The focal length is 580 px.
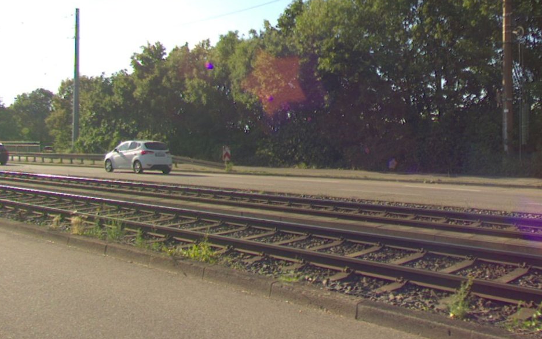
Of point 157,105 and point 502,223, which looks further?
point 157,105

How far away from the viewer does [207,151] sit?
38.6 m

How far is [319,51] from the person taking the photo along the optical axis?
99.6 feet

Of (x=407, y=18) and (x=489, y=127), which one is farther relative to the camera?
(x=407, y=18)

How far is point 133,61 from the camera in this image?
45.0m

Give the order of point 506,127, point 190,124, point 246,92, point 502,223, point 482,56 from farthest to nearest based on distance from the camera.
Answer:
1. point 190,124
2. point 246,92
3. point 482,56
4. point 506,127
5. point 502,223

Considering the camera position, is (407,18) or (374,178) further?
(407,18)

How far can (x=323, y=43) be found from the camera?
102ft

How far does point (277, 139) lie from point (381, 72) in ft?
24.8

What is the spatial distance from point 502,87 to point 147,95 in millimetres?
24985

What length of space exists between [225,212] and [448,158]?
59.9 ft

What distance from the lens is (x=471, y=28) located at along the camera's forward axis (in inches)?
1060

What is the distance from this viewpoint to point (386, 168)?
2872cm

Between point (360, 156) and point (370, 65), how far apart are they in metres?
4.65

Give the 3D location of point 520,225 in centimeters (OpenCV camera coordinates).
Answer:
(414, 91, 930)

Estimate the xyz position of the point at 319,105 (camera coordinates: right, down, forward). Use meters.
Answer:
(2.58, -3.28, 30.48)

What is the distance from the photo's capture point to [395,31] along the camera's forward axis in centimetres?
3063

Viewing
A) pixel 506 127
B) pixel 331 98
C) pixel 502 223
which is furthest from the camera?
pixel 331 98

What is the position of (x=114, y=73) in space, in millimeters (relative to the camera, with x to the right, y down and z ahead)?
(-12089, -7324, 46126)

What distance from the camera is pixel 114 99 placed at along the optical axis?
43.5 m

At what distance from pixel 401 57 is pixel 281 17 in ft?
40.5

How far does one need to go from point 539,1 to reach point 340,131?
1181 centimetres

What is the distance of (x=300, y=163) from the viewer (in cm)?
3242
